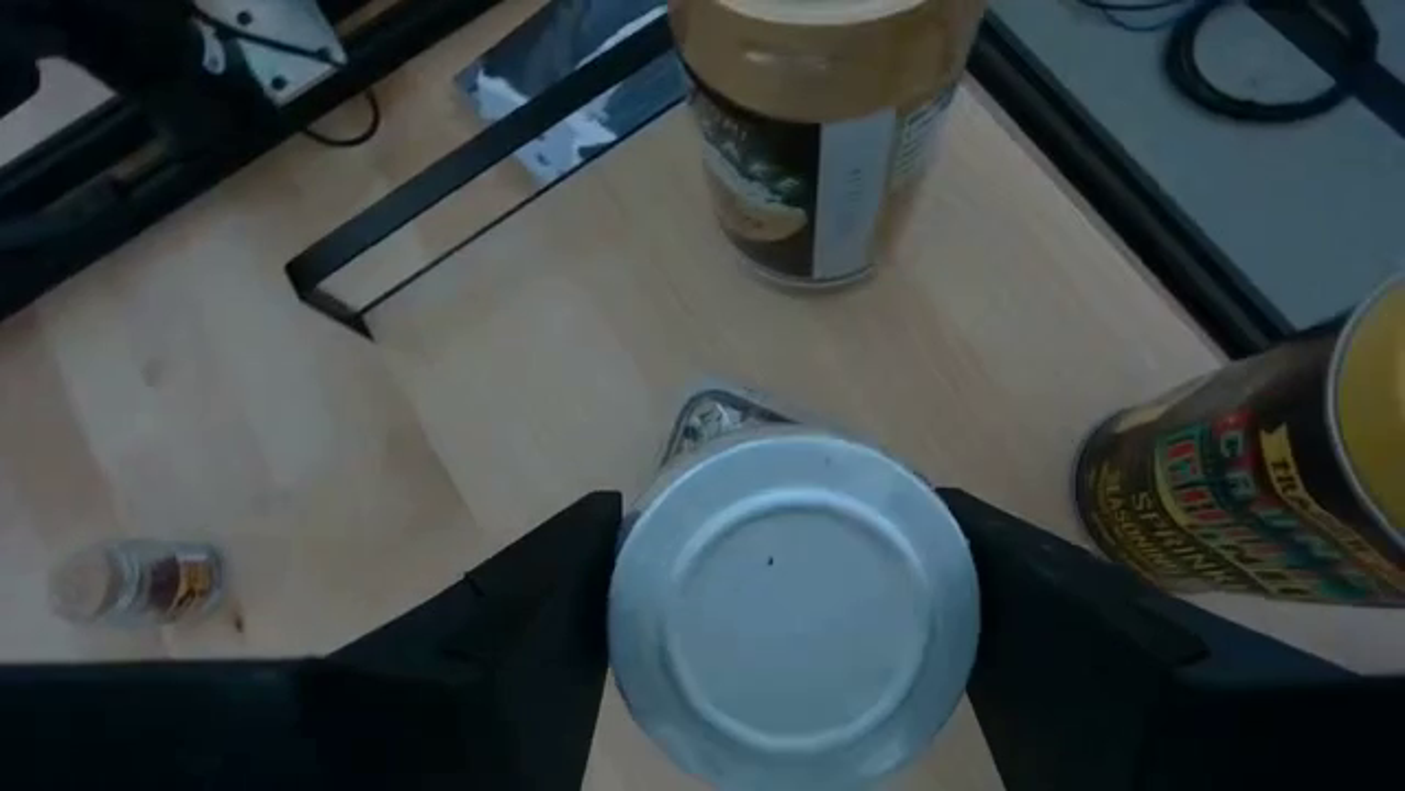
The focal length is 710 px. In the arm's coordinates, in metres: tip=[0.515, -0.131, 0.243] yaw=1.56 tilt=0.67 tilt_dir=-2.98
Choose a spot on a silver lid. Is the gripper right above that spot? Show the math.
Silver lid: at (793, 576)
Where the gripper would land: (777, 518)
Error right in the image: about 0.003 m
Error up in the image: about -0.009 m
Image right, in the arm's axes = (cos(yaw), sin(yaw)) = (cos(1.56), sin(1.56)) = (0.011, 1.000)
Image up, in the arm's axes = (-sin(yaw), cos(yaw)) = (-1.000, 0.011)
Move = error right * image right + error up * image up = 0.003 * (0.011, 1.000) + (-0.009) * (-1.000, 0.011) = (0.009, 0.003) m
Target = tip + move = (0.515, -0.131) + (0.009, 0.003) = (0.524, -0.128) m
Length of the move = sqrt(0.009^2 + 0.003^2) = 0.009 m
Lined up (within 0.02 m)? 0.009 < 0.02, so yes
